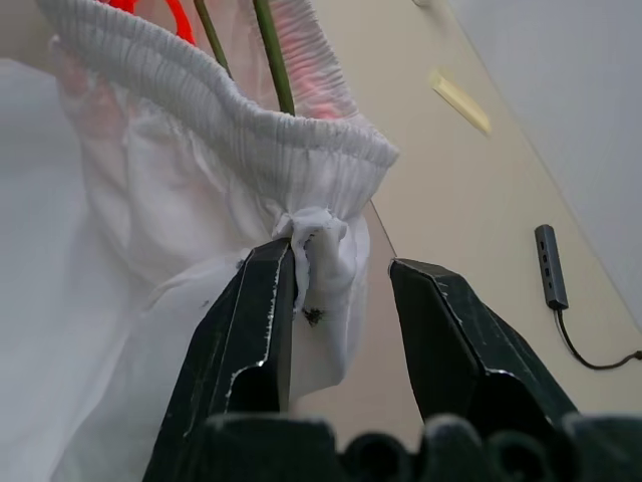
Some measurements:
farther from camera: the spot at <314, 198> than the spot at <543, 296>?
No
Estimate the true distance between the spot at <314, 198> and the spot at <543, 296>. [m]
0.465
Camera-to-spot at <326, 141> range in m?
0.094
From the camera's point of view, is the spot at <214, 65> or the spot at <540, 367> farther away?
spot at <214, 65>
How far is the spot at <214, 65> to the spot at <212, 95> in m?
0.008
